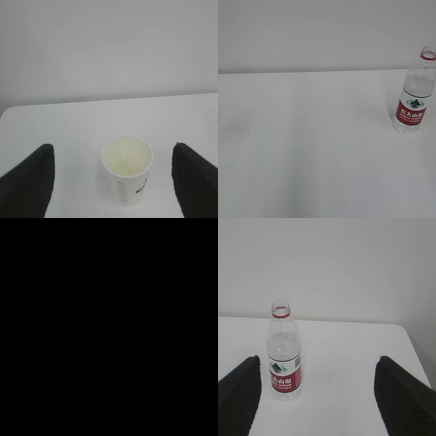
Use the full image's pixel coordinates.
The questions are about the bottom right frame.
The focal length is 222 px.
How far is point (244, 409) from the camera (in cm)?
9.3
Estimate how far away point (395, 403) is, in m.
0.093
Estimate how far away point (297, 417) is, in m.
0.443
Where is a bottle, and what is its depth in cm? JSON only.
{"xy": [284, 354], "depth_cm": 39.4}
